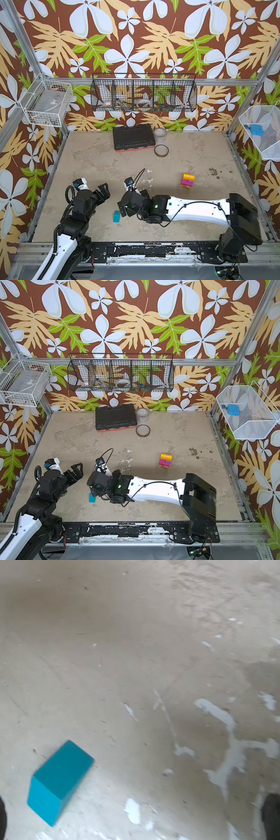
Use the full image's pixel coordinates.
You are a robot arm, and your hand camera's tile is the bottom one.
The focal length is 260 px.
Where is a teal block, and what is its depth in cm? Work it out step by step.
Position in the image: (60, 781)
Edge pixels: (38, 769), (75, 792)
Span in pixels = √((75 − 38)² + (792 − 769)²) = 44 px
Physical span ≈ 3.2 cm
Depth = focal length × physical span ÷ span in pixels = 260 × 3.2 ÷ 44 = 18.9 cm
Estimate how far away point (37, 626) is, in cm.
26.1
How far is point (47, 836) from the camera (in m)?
0.207
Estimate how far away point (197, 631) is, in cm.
23.9
